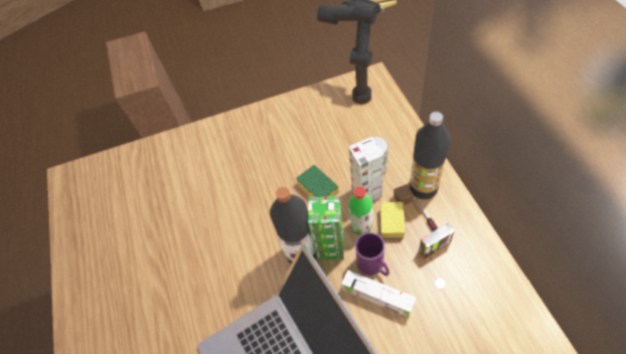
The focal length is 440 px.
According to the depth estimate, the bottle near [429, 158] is 110.3 cm from the camera.
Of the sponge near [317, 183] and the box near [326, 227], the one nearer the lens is the box.
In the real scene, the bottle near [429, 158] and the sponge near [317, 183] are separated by 34.8 cm, point to point.
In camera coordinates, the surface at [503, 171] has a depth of 141.6 cm.
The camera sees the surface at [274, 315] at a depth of 111.6 cm.
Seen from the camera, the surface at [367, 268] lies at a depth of 111.7 cm.
